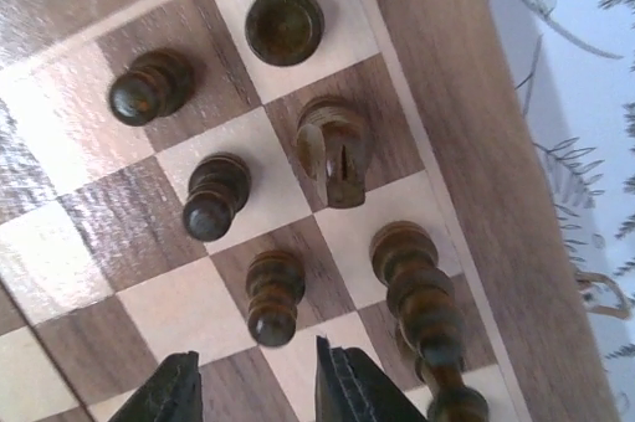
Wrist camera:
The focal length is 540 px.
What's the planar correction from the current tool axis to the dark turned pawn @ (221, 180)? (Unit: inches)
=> 0.4 to the left, 0.8 up
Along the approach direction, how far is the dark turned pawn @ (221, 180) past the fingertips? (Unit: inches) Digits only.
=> 1.6
